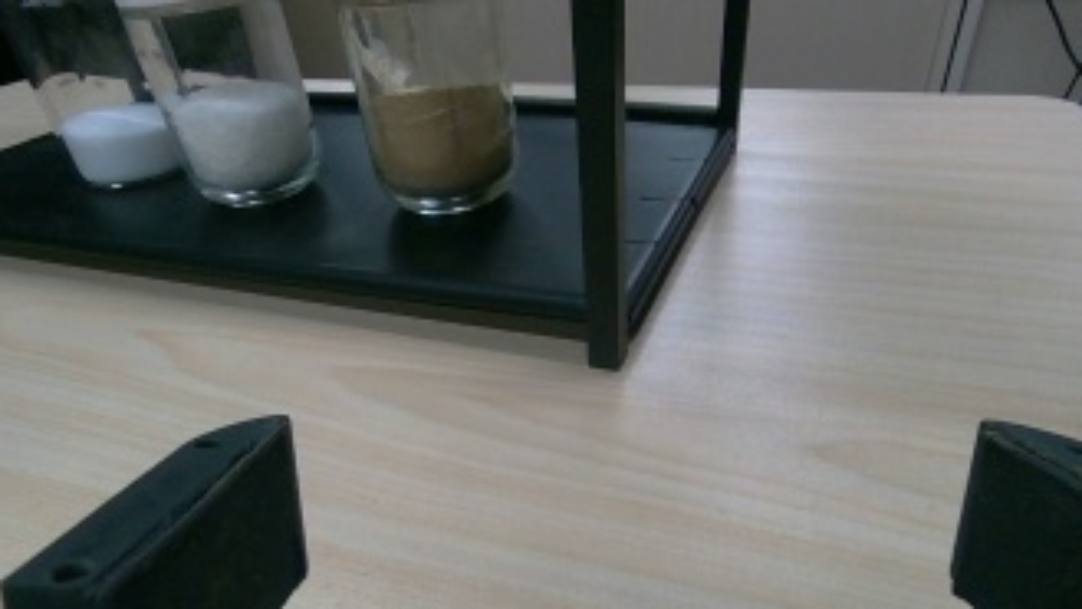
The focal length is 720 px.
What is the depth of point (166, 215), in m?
0.32
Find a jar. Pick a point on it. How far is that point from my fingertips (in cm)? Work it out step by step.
Where the fingertips would meet: pixel (614, 437), depth ≈ 11.2 cm
Jar: pixel (425, 44), depth ≈ 24.6 cm
Ahead = object depth − fingertip depth = 24.6 − 11.2 = 13.4 cm
Right of the fingertips ≈ -5.4 cm
Down from the fingertips ≈ -12.7 cm
Distance = √(ahead² + right² + down²) = √(13.4² + (-5.4)² + (-12.7)²) = 19.2 cm
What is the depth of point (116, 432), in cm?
21.0
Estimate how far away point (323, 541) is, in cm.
17.2
